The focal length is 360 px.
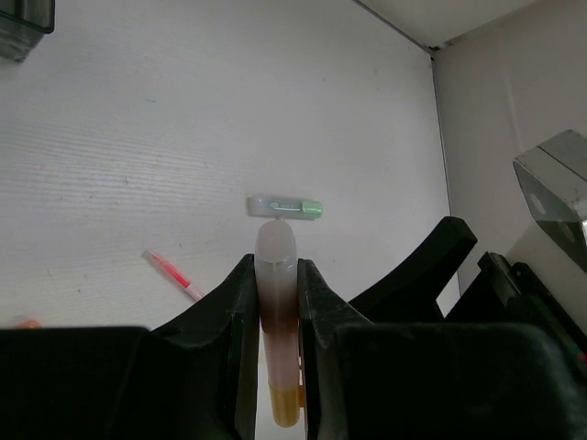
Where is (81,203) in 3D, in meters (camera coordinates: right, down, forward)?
(-0.184, -0.019, 0.305)

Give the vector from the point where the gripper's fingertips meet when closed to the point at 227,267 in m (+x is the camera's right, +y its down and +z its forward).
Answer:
(-0.071, 0.030, 0.250)

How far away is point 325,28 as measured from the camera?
1.891 ft

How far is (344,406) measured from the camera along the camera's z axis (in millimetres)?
32

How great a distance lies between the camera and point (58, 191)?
0.964 feet

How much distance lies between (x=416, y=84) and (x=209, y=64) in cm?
54.3

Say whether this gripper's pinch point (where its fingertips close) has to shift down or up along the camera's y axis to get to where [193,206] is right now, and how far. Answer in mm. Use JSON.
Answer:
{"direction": "up", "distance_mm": 36}

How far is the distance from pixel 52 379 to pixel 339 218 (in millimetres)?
524

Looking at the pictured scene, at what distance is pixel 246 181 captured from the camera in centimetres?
43.1

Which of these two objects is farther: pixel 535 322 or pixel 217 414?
pixel 535 322

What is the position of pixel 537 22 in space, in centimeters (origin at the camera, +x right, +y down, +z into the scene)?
(52.6, -44.2, 77.3)

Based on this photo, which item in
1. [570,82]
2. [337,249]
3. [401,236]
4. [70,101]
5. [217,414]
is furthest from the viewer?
[570,82]

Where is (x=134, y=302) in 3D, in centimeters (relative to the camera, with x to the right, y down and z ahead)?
(-14.8, 7.1, 32.6)

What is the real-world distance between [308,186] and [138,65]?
0.254m

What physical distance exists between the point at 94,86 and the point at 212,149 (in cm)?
12.6

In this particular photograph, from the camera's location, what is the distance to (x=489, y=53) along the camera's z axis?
848 millimetres

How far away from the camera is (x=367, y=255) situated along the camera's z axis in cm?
58.8

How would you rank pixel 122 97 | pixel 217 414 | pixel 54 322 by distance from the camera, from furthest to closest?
pixel 122 97, pixel 54 322, pixel 217 414

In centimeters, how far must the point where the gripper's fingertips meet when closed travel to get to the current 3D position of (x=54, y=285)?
23.4

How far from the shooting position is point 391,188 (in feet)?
2.184

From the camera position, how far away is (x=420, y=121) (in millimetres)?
782

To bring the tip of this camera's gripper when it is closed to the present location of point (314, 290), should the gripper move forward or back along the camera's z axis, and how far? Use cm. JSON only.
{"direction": "back", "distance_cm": 4.5}

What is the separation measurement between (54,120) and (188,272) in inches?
7.03

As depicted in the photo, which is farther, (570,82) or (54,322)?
(570,82)

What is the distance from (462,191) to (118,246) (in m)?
0.814

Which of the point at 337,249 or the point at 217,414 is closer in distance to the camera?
the point at 217,414

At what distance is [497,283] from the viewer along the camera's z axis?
0.536 ft
